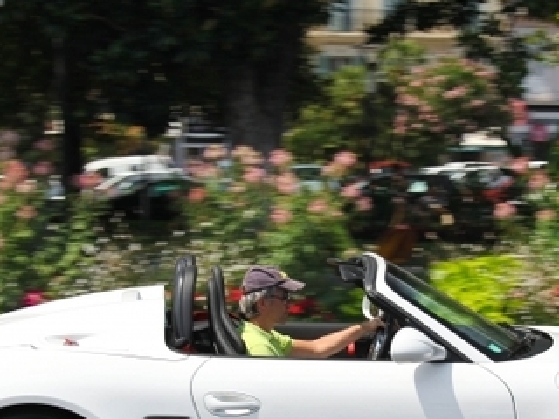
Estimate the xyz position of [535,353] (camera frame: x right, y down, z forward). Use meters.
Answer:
(1.06, 0.60, 5.98)

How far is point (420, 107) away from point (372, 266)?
10773 mm

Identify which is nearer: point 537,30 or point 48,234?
point 48,234

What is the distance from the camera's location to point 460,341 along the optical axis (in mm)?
5804

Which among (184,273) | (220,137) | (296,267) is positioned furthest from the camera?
(220,137)

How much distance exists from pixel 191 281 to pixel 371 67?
1191 centimetres

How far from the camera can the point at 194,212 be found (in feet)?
40.7

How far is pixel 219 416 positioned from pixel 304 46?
13.2 meters

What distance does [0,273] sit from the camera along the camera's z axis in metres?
12.0

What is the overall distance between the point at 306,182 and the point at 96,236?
6.15 ft

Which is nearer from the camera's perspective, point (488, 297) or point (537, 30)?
point (488, 297)

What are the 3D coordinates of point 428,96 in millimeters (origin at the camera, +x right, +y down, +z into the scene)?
(1731, -1306, 16822)

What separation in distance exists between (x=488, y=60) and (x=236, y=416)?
1129 centimetres

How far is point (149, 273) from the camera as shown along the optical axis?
1249 cm

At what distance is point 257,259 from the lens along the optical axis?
11990 mm

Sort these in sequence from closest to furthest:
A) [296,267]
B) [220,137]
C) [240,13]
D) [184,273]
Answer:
1. [184,273]
2. [296,267]
3. [240,13]
4. [220,137]

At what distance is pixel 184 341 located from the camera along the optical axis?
5904mm

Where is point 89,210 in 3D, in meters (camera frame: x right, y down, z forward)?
(-1.61, 0.01, 12.44)

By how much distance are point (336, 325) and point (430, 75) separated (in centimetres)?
1057

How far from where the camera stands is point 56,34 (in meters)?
14.6

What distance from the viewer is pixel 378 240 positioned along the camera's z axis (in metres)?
14.9

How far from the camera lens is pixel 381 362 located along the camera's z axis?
5.76 meters
